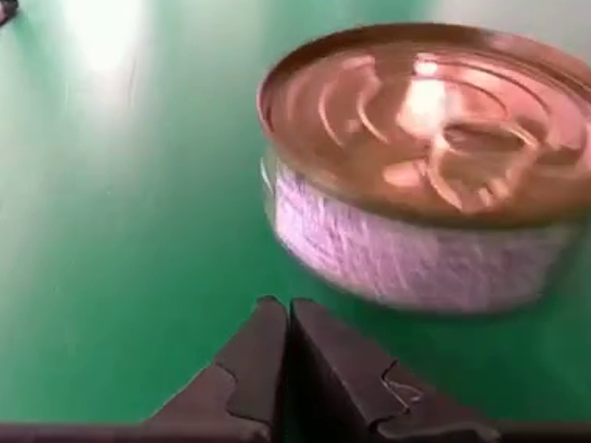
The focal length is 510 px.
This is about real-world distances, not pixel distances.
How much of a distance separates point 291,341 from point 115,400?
42mm

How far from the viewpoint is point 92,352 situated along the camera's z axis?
0.11m

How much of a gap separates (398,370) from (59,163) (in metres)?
0.13

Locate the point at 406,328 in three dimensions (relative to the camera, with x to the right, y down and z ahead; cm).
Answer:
(2.5, 2.4, 11.6)

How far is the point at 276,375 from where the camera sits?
0.07 metres

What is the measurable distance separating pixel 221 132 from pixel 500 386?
11.6 cm

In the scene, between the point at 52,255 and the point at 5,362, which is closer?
the point at 5,362

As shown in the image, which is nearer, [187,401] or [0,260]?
[187,401]

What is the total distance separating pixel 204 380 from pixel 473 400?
0.06 m

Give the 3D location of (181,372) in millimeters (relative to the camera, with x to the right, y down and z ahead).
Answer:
(-25, 33, 107)

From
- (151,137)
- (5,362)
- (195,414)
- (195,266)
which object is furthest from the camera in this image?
(151,137)

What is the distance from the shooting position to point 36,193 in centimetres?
14.7

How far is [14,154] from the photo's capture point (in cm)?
16.2

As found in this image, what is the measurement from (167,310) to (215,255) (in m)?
0.02

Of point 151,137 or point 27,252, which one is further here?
point 151,137

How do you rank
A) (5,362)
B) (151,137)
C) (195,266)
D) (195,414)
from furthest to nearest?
(151,137), (195,266), (5,362), (195,414)

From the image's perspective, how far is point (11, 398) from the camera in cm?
9.8

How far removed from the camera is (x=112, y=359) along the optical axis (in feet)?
0.35

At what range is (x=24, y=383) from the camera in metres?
0.10

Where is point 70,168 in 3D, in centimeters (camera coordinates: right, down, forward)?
(-7.3, -1.7, 15.8)

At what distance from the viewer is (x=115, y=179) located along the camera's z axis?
154mm

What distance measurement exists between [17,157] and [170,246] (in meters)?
0.07

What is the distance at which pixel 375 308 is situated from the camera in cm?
11.9
